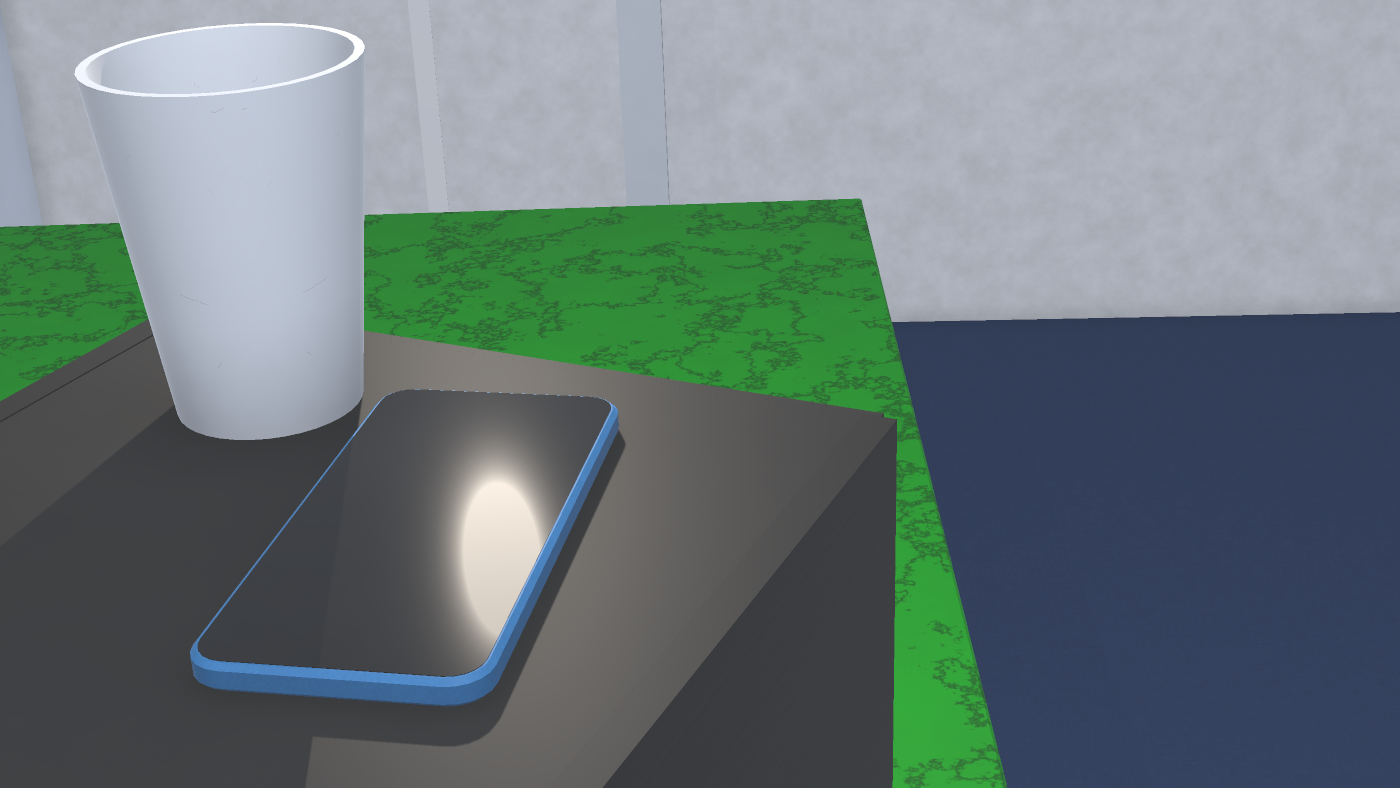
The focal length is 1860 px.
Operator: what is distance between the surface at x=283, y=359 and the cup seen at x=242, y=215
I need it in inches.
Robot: The estimated distance from the cup seen at x=242, y=215 to the surface at x=283, y=359 is 1.9 in.
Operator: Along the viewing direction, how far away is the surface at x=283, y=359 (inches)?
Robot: The range from the camera to the surface at x=283, y=359 is 22.1 in.
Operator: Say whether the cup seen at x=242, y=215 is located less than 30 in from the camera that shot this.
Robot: yes
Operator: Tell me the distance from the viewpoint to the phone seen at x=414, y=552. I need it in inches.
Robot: The phone seen at x=414, y=552 appears at a camera distance of 19.3 in.
